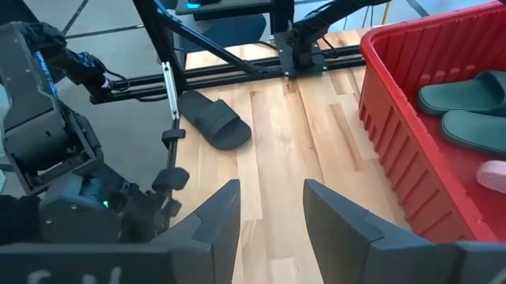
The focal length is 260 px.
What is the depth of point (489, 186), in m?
0.483
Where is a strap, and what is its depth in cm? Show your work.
Position in the image: (218, 114)
Endpoints: (199, 129), (229, 107)
Size in the image = √((229 − 199)² + (129 − 107)²) = 37 px
Actual size ≈ 9.2 cm
Depth = focal length × actual size ÷ size in the image = 260 × 9.2 ÷ 37 = 64.6 cm
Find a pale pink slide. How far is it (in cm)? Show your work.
Position in the image: (491, 176)
Endpoints: (491, 161), (491, 188)
Size in the image = 188 − 161 = 27 px
Actual size ≈ 5.3 cm
Depth = focal length × actual size ÷ size in the image = 260 × 5.3 ÷ 27 = 51.0 cm
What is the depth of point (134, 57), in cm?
256.7
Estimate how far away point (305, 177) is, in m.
0.563
